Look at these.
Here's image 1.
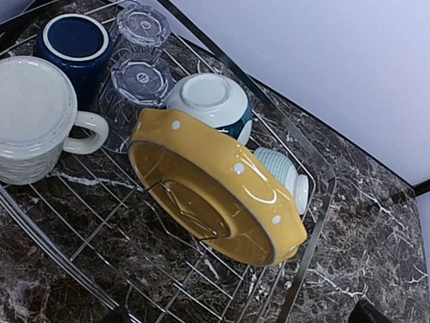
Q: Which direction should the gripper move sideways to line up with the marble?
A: left
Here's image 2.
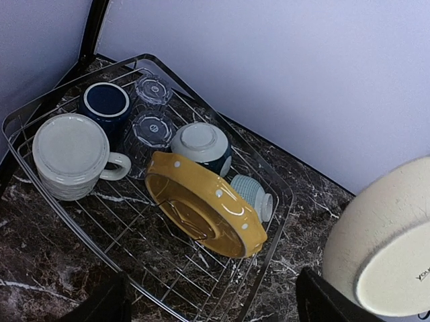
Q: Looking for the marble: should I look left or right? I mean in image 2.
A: left
